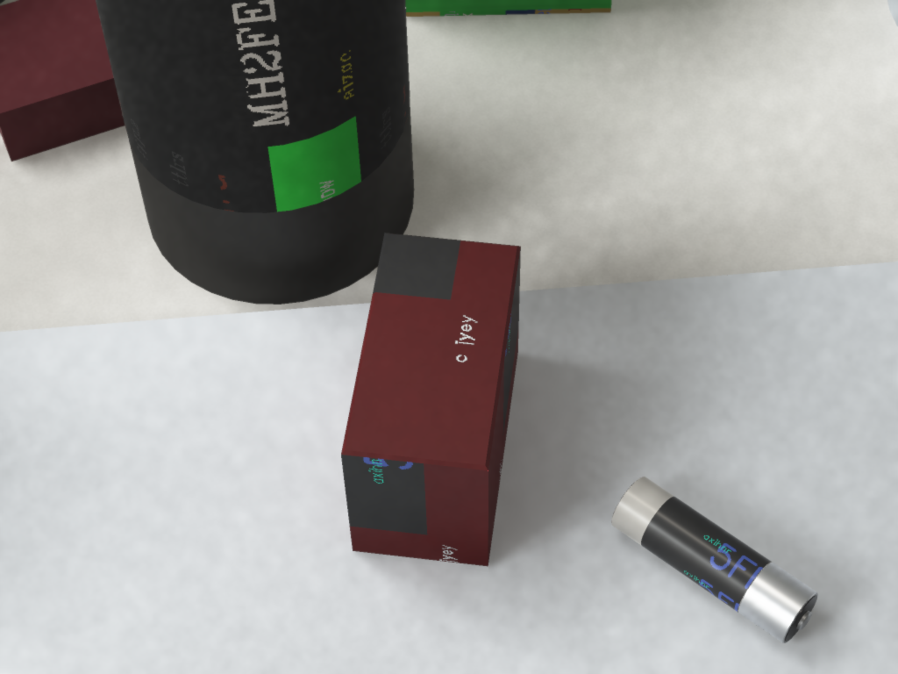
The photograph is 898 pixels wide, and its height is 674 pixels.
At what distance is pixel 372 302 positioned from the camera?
0.446m

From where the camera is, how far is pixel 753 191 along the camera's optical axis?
0.537 m

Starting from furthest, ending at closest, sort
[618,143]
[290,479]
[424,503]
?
[618,143] → [290,479] → [424,503]

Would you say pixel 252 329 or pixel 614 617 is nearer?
pixel 614 617

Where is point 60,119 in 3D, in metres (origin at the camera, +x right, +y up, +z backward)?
(-0.111, 0.062, -0.542)

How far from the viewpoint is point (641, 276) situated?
521 millimetres

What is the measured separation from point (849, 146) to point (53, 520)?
0.248 meters

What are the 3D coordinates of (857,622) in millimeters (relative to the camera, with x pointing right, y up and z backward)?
(96, -67, -447)

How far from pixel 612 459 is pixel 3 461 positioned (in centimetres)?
15.3

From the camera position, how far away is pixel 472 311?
0.443 meters

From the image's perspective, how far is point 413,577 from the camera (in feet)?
1.496

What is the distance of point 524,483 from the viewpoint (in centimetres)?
47.0

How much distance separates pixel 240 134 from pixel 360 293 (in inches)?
2.94

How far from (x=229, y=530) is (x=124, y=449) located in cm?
3.7

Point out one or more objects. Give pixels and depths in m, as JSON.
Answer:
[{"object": "box", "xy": [432, 399], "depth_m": 0.430}]

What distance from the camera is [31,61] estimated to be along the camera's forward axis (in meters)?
0.542

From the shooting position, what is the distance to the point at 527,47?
1.871 feet

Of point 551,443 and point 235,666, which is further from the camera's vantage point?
point 551,443
